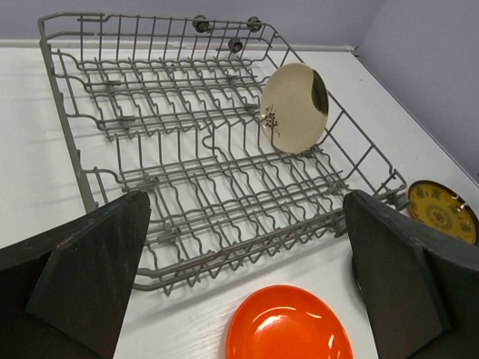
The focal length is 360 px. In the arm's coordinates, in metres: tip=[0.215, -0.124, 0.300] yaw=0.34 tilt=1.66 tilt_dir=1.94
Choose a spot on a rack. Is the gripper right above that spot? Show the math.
Rack: pixel (84, 177)
Where the gripper would land: below the image
Error right in the image: about -0.120 m
Error up in the image: about 0.154 m
Image right, in the arm's axes = (cos(yaw), sin(yaw)) = (cos(0.34), sin(0.34)) = (0.943, 0.333)
Image up, in the arm's axes = (-sin(yaw), cos(yaw)) = (-0.333, 0.943)
Move = error right * image right + error up * image up = -0.120 * (0.943, 0.333) + 0.154 * (-0.333, 0.943) = (-0.164, 0.105) m
New position = tip + move = (0.215, -0.124) + (-0.164, 0.105) = (0.051, -0.019) m
Length of the move = sqrt((-0.164)^2 + 0.105^2) = 0.195 m
Lined up (within 0.02 m)? 0.195 >= 0.02, so no
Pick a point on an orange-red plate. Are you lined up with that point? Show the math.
Orange-red plate: pixel (288, 333)
Where the gripper would land: below the image
Error right in the image: about 0.137 m
Error up in the image: about 0.050 m
Image right, in the arm's axes = (cos(yaw), sin(yaw)) = (cos(0.34), sin(0.34)) = (0.943, 0.333)
Image up, in the arm's axes = (-sin(yaw), cos(yaw)) = (-0.333, 0.943)
Move = error right * image right + error up * image up = 0.137 * (0.943, 0.333) + 0.050 * (-0.333, 0.943) = (0.113, 0.093) m
New position = tip + move = (0.215, -0.124) + (0.113, 0.093) = (0.328, -0.031) m
Length of the move = sqrt(0.113^2 + 0.093^2) = 0.146 m
Lined up (within 0.02 m)? 0.146 >= 0.02, so no
